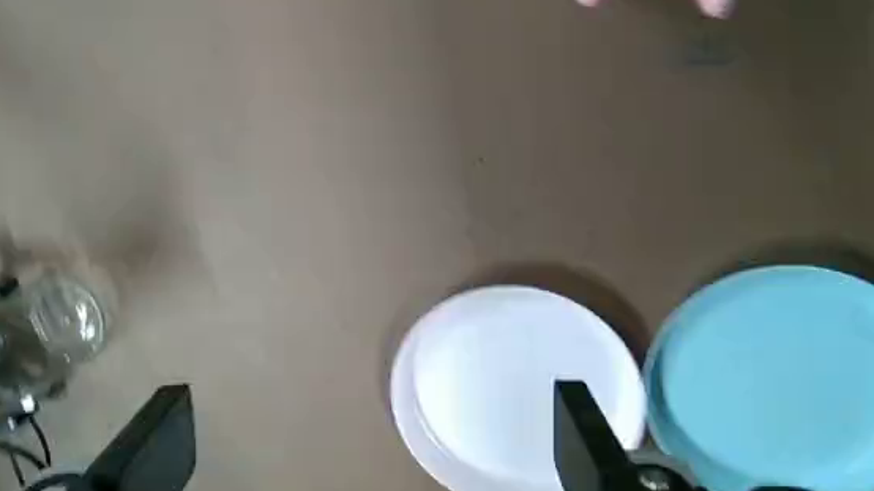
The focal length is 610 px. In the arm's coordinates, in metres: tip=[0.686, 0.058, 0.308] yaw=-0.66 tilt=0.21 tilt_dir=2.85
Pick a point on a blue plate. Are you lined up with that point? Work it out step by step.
Blue plate: at (780, 374)
Where the gripper would land: (480, 172)
Error right in the image ≈ 0.211 m
Error up in the image ≈ -0.138 m
Image right, in the arm's axes = (cos(yaw), sin(yaw)) = (cos(-0.66), sin(-0.66)) = (0.790, -0.613)
Image up, in the arm's axes = (-sin(yaw), cos(yaw)) = (0.613, 0.790)
Move = error right × image right + error up × image up = 0.211 × (0.790, -0.613) + (-0.138) × (0.613, 0.790) = (0.082, -0.238) m
Goal = tip + move = (0.686, 0.058) + (0.082, -0.238) = (0.768, -0.180) m
Length of the move = √(0.082² + (-0.238)²) = 0.252 m
Lined up (within 0.02 m)? 0.252 ≥ 0.02, so no
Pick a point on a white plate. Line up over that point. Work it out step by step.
White plate: at (478, 367)
Where the gripper would land: (480, 172)
Error right in the image ≈ 0.001 m
Error up in the image ≈ -0.151 m
Image right, in the arm's axes = (cos(yaw), sin(yaw)) = (cos(-0.66), sin(-0.66)) = (0.790, -0.613)
Image up, in the arm's axes = (-sin(yaw), cos(yaw)) = (0.613, 0.790)
Move = error right × image right + error up × image up = 0.001 × (0.790, -0.613) + (-0.151) × (0.613, 0.790) = (-0.092, -0.120) m
Goal = tip + move = (0.686, 0.058) + (-0.092, -0.120) = (0.594, -0.062) m
Length of the move = √((-0.092)² + (-0.120)²) = 0.151 m
Already lined up (within 0.02 m)? 0.151 ≥ 0.02, so no
